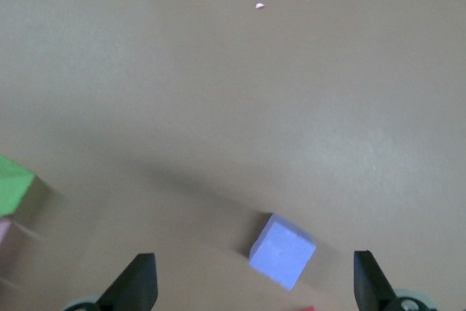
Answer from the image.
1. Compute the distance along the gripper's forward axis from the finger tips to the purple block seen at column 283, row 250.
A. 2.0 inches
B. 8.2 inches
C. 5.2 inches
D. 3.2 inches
B
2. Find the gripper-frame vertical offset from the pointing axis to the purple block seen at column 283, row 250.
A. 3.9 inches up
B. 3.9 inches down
B
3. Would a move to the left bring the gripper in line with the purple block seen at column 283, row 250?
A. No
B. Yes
A
